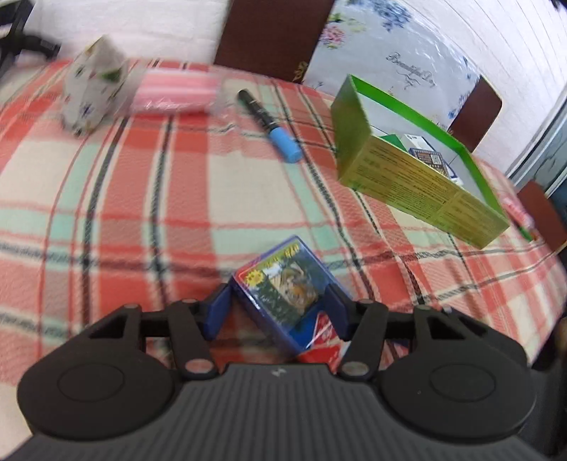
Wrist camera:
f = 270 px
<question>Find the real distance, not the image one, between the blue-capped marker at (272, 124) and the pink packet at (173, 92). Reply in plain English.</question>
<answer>About 11.3 centimetres.</answer>
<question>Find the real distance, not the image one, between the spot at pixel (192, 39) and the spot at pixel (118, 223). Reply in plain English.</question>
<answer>About 38.2 centimetres.</answer>
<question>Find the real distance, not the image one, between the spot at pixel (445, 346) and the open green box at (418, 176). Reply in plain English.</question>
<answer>About 22.6 centimetres.</answer>
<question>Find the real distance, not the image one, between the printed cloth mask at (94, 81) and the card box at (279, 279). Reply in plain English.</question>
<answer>About 22.2 centimetres.</answer>
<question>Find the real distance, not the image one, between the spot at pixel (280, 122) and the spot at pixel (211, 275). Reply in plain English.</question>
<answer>About 22.1 centimetres.</answer>
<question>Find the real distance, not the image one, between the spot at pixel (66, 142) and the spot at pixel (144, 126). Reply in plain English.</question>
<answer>About 8.2 centimetres.</answer>
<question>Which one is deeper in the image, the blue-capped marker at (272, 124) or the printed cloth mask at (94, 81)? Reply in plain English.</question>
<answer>That's the blue-capped marker.</answer>
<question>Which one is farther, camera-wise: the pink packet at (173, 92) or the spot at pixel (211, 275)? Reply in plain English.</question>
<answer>The pink packet at (173, 92), I'd say.</answer>
